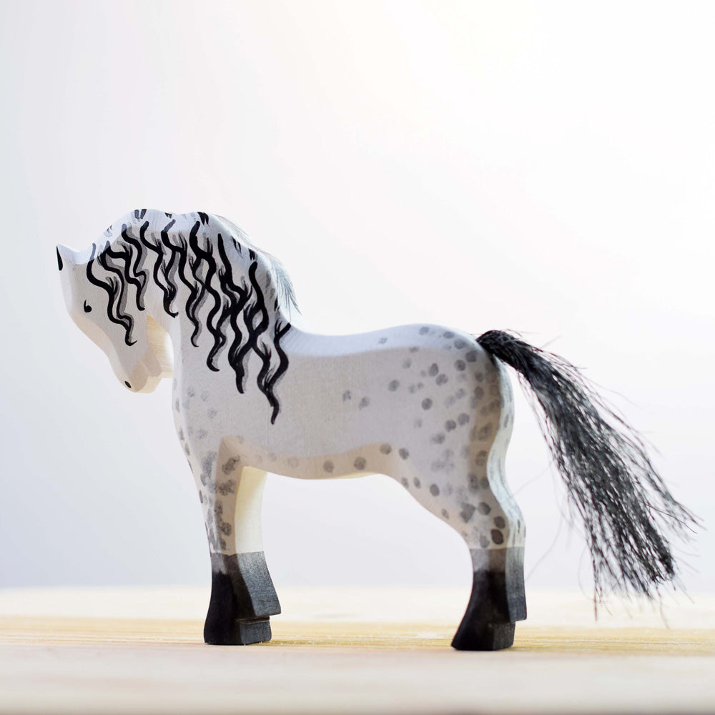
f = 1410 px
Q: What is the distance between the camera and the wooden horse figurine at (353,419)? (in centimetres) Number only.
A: 37.9
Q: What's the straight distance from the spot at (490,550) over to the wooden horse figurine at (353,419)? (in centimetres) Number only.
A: 5.1
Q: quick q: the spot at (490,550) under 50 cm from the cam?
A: yep
